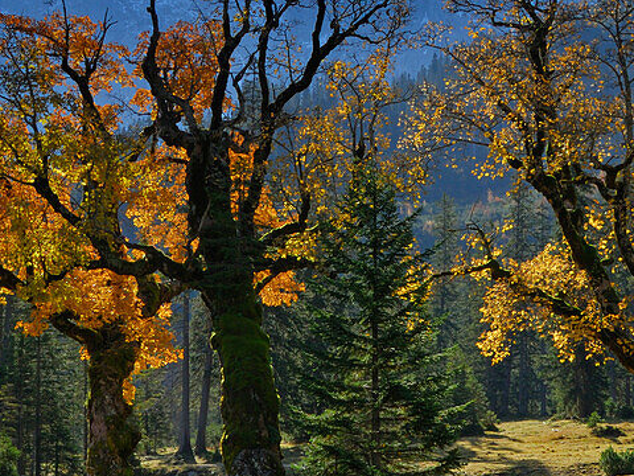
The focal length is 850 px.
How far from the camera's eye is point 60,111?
78.3 ft

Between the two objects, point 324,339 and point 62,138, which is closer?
point 324,339

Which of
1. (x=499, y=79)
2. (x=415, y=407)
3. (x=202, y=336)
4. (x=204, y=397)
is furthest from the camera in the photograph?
(x=202, y=336)

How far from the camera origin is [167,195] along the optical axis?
26109 mm

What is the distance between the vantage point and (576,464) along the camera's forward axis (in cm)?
3567

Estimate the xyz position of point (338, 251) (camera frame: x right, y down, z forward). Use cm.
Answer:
(48, 30, 1865)

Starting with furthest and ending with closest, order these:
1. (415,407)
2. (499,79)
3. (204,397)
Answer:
(204,397), (499,79), (415,407)

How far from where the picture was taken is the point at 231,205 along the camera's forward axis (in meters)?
24.1

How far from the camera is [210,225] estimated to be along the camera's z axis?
23.0 metres

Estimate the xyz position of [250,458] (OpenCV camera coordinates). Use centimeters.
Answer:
(-170, 560, 2178)

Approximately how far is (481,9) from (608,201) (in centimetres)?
595

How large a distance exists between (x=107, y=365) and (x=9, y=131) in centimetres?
703

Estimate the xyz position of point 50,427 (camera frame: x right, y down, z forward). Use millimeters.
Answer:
(-19855, 14124, 63825)

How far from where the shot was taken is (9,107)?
2325 cm

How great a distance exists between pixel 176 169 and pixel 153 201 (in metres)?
1.25

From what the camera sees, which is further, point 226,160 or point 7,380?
point 7,380

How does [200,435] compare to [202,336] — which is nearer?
[200,435]

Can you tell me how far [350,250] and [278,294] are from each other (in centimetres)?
736

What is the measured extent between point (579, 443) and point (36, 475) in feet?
129

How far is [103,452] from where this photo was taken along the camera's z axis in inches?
960

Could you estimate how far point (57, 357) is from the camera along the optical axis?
212 ft

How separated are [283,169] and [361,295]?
6565 mm

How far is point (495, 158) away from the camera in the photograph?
21556 mm
